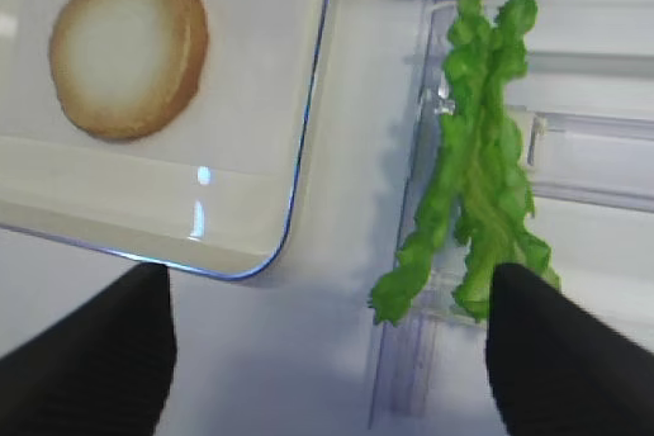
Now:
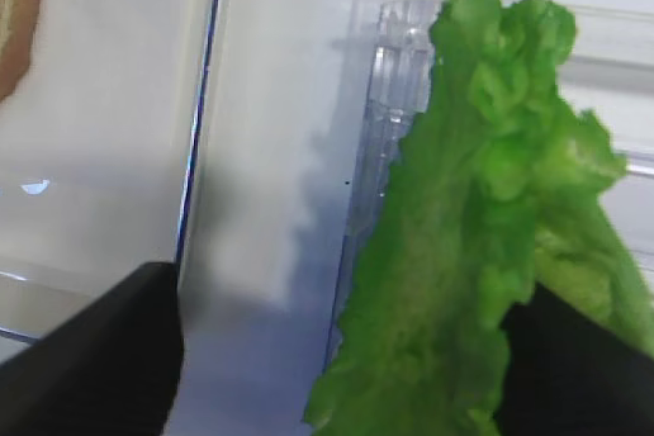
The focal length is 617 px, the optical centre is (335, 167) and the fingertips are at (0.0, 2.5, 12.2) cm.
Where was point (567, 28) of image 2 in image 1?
[530, 9]
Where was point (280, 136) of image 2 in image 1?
[367, 126]
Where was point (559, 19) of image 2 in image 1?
[525, 4]
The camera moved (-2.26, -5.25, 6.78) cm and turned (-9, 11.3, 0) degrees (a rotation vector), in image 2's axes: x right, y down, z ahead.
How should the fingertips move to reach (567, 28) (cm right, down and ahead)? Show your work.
Same point in image 1: (530, 9)
Lens distortion: small
Without the rotation = (530, 9) rotated by (9, -11.3, 0) degrees = (409, -90)
Shift in x = 409 - 567 = -158 px
Pixels from centre = 409 - 335 = 74 px
Depth = (focal length × move right - pixels from centre × move ahead) / shift = (617 × (-2.26) - 74 × 6.78) / (-158) = (-1394.42 - 501.72) / (-158) = -1896.14 / (-158) = 12.0 cm
Right of the camera = (x - centre x) × depth / focal length = (567 - 335) × 12.0 / 617 = 4.5 cm
Down from the camera = (y - centre y) × depth / focal length = (28 - 167) × 12.0 / 617 = -2.7 cm
From the fingertips = (right, down, depth) - fingertips = (4.5, -2.7, 12.0) - (0.0, 2.5, 12.2) = (4.5, -5.2, -0.2) cm
Would closing now pinch that exact spot? no
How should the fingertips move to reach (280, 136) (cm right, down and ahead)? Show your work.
Same point in image 1: (367, 126)
Lens distortion: small
Without the rotation = (367, 126) rotated by (9, -11.3, 0) degrees = (244, 26)
Shift in y = 26 - 136 = -110 px
Pixels from centre = 26 - 167 = -141 px
Depth = (focal length × move down - pixels from centre × move ahead) / shift = (617 × (-5.25) - (-141) × 6.78) / (-110) = (-3239.25 - (-955.98)) / (-110) = -2283.27 / (-110) = 20.8 cm
Right of the camera = (x - centre x) × depth / focal length = (280 - 335) × 20.8 / 617 = -1.9 cm
Down from the camera = (y - centre y) × depth / focal length = (136 - 167) × 20.8 / 617 = -1.0 cm
From the fingertips = (right, down, depth) - fingertips = (-1.9, -1.0, 20.8) - (0.0, 2.5, 12.2) = (-1.9, -3.5, 8.6) cm
Would closing now pinch that exact spot? no
